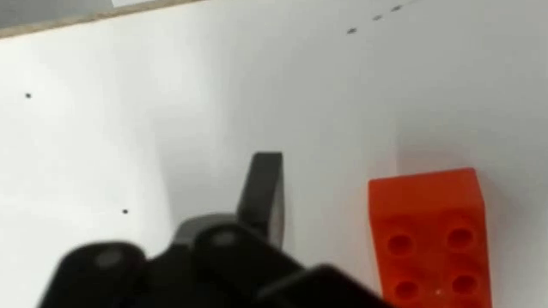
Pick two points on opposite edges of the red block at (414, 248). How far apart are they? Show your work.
Physical span ≈ 3.2 cm
Edges: (375, 253), (487, 240)
Apparent span = √((487 − 375)² + (253 − 240)²) = 113 px
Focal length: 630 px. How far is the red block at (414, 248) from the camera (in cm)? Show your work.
Distance from the camera = focal length × physical span / apparent span = 630 × 3.2 / 113 = 17.8 cm
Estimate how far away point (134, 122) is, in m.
0.18
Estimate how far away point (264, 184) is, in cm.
13.6
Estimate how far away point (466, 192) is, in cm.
17.7
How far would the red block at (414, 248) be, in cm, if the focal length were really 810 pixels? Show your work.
Distance from the camera = focal length × physical span / apparent span = 810 × 3.2 / 113 = 22.9 cm
